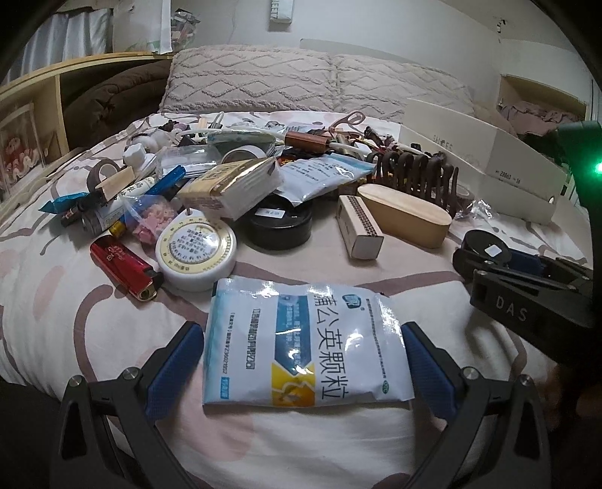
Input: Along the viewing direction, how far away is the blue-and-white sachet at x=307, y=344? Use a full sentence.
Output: The distance between the lens and the blue-and-white sachet at x=307, y=344 is 9.3 cm.
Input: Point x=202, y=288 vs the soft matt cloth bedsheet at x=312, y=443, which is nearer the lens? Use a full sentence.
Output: The nearer to the camera, of point x=202, y=288 and the soft matt cloth bedsheet at x=312, y=443, is the soft matt cloth bedsheet at x=312, y=443.
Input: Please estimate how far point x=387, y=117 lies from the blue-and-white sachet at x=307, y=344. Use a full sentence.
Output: The vector from point x=387, y=117 to the blue-and-white sachet at x=307, y=344 has a length of 86.4 cm.
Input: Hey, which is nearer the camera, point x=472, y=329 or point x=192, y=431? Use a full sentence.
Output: In the comparison between point x=472, y=329 and point x=192, y=431, the closer to the camera is point x=192, y=431.
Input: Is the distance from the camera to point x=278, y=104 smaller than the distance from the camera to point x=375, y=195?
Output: No.
